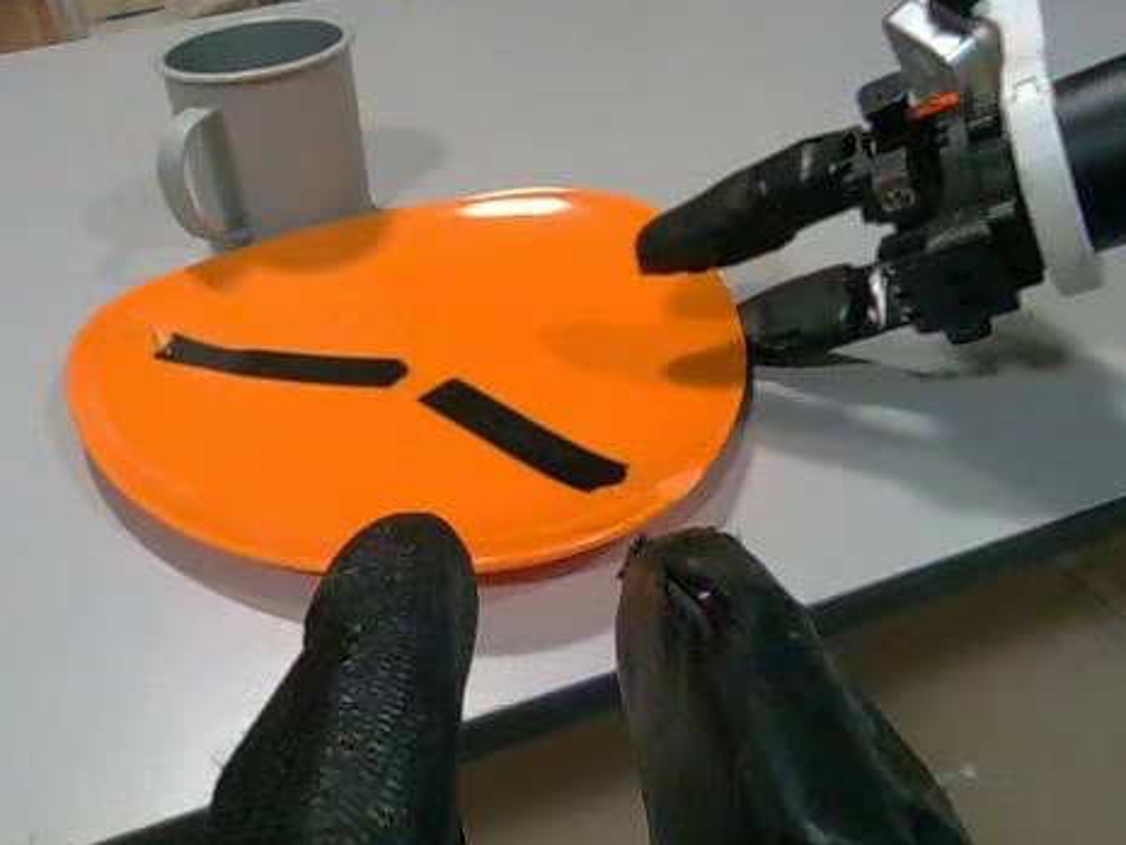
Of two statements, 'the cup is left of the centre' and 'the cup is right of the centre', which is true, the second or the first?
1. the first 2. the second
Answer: 1
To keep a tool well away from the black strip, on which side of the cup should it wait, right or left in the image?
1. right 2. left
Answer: 2
